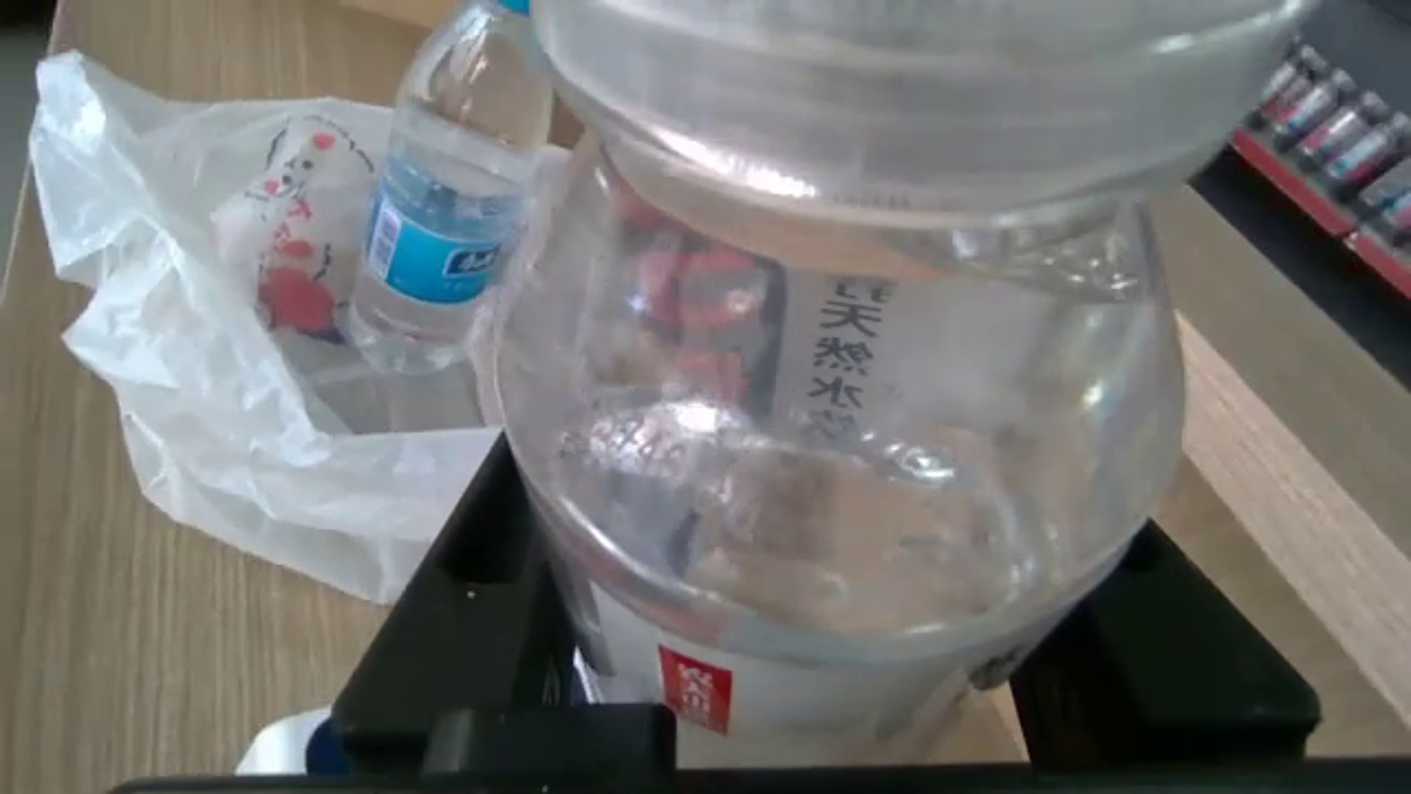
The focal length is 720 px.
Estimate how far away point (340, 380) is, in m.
0.353
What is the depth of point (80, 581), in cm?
26.2
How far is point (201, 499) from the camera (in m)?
0.274
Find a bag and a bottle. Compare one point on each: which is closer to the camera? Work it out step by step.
Bag: pixel (305, 453), depth ≈ 24.6 cm
Bottle: pixel (472, 98), depth ≈ 27.7 cm
Comparison: 24.6 < 27.7
Closer: bag
